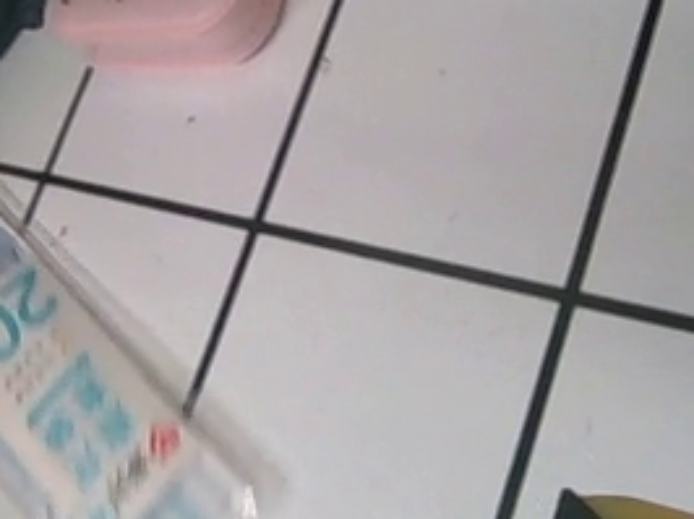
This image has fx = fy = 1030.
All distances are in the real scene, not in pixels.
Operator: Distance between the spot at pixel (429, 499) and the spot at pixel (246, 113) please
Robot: 13.8 cm
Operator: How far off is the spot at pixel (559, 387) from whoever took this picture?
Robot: 26.3 cm
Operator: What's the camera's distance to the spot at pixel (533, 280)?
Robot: 27.5 cm
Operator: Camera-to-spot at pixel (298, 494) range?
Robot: 28.5 cm
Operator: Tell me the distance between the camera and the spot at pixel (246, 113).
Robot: 33.6 cm
